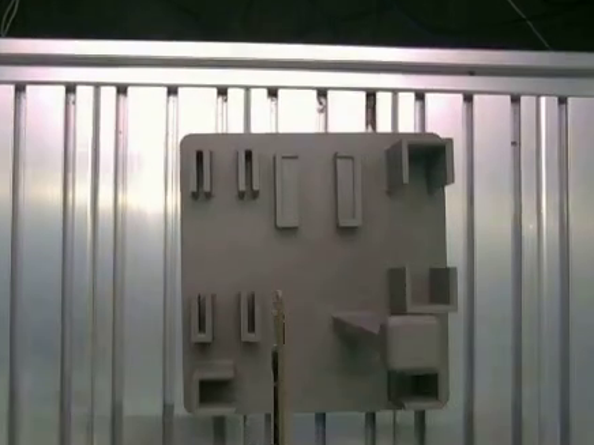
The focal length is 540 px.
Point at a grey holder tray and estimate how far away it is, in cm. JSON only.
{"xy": [329, 219], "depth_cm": 42.1}
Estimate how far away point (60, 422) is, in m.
0.418
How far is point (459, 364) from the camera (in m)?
0.430
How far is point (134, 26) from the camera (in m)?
1.257
